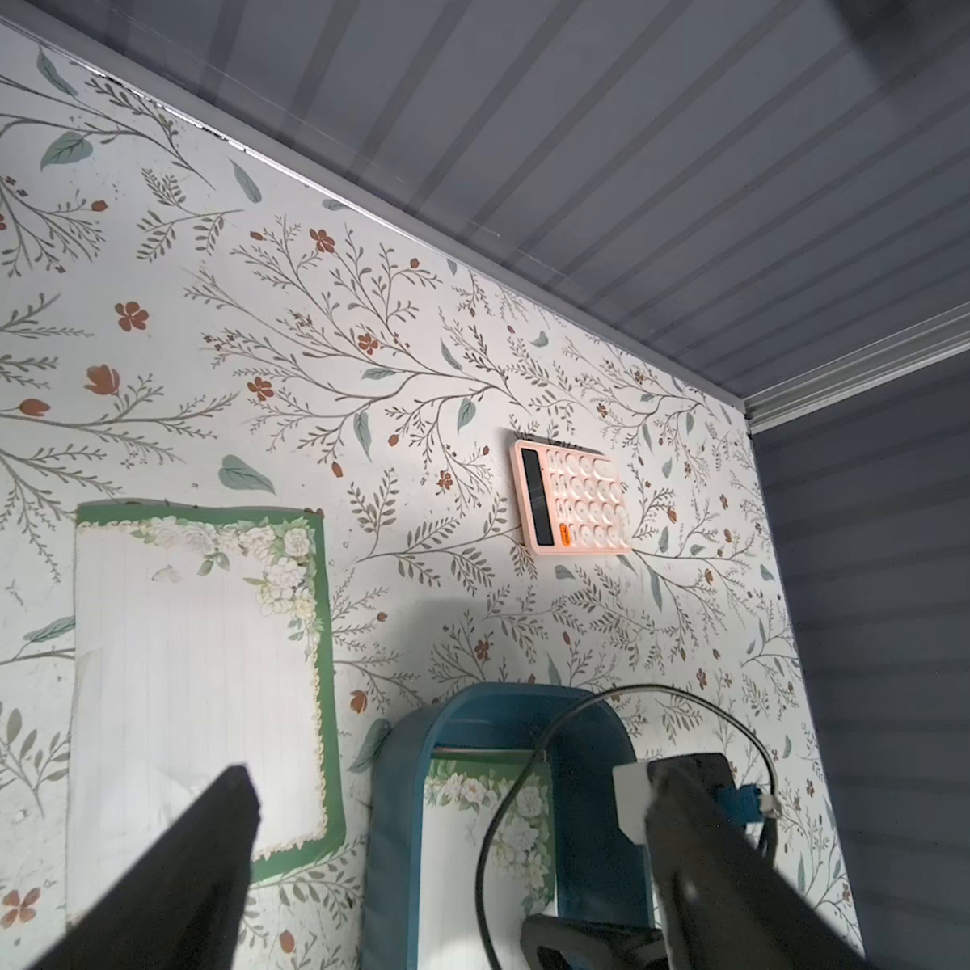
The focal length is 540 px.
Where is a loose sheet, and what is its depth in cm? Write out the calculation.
Pixel: (195, 673)
Opposite edges: (72, 709), (335, 709)
Size in pixels = 335 - 72 = 263 px
Real size ~ 12.1 cm
Distance = focal length * real size / size in pixels = 540 * 12.1 / 263 = 24.8 cm
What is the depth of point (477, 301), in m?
0.468
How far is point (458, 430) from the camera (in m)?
0.413
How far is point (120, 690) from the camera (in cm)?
24.0
